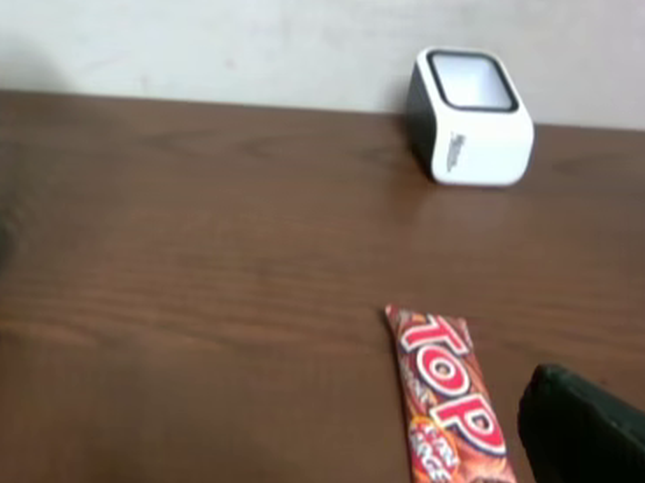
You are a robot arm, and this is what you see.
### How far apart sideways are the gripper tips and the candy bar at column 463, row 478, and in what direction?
That's 9.6 centimeters to the right.

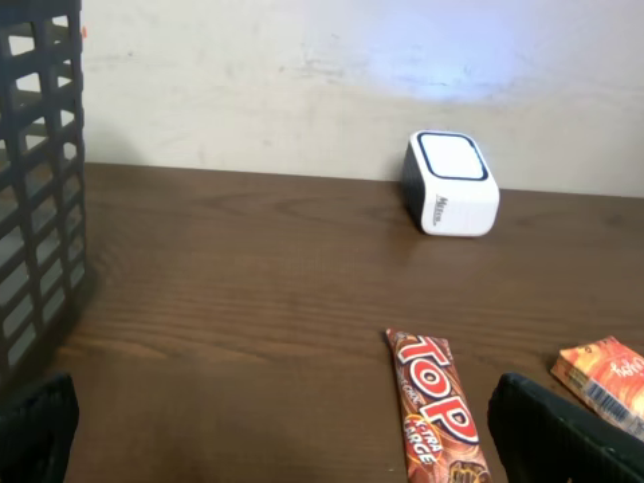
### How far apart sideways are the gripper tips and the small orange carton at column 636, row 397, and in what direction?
That's 23.2 centimeters to the right.

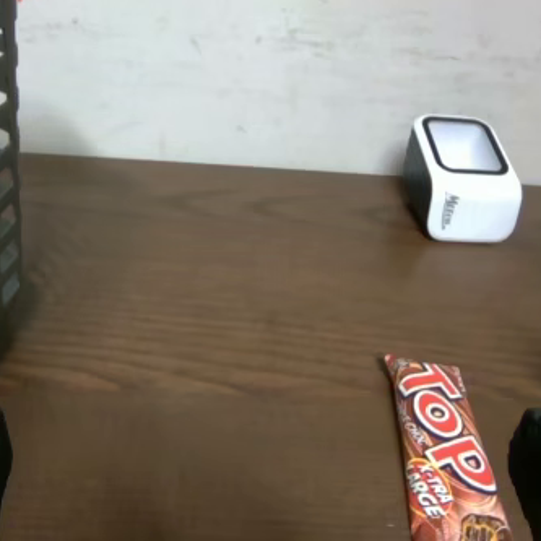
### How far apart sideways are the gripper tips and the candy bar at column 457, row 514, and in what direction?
That's 9.6 centimeters to the right.

